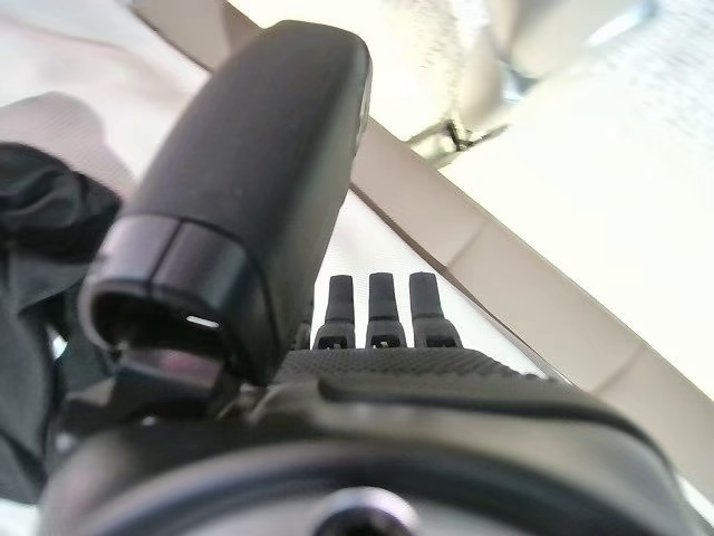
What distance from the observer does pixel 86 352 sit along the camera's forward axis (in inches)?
8.58

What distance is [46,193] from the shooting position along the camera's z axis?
21.6cm

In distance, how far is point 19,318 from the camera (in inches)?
7.94

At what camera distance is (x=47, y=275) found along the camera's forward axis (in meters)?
0.21

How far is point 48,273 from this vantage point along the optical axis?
209 millimetres

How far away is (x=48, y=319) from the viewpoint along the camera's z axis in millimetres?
211

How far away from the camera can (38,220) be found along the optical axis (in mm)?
213

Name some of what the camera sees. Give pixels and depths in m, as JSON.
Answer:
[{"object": "garment", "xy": [35, 222], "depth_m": 0.212}]
